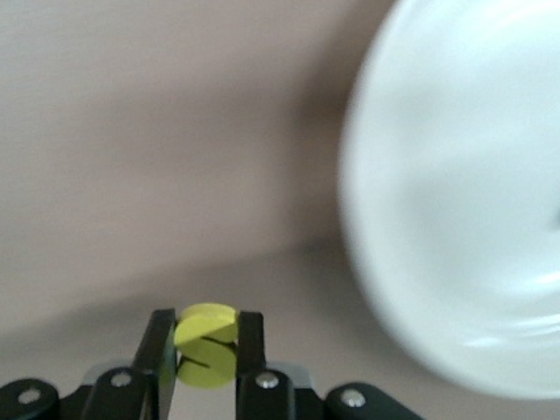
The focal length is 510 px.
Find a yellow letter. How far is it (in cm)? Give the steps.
Position in the image: (208, 345)
Edges: (204, 389), (206, 303)
Apparent size = sqrt((206 - 204)^2 + (389 - 303)^2) = 86 px
Actual size: about 2.4 cm
Distance from the camera = focal length * actual size / apparent size = 510 * 2.4 / 86 = 14.2 cm
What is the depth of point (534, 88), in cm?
20.1
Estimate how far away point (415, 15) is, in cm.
17.5
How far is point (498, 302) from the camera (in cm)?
21.4
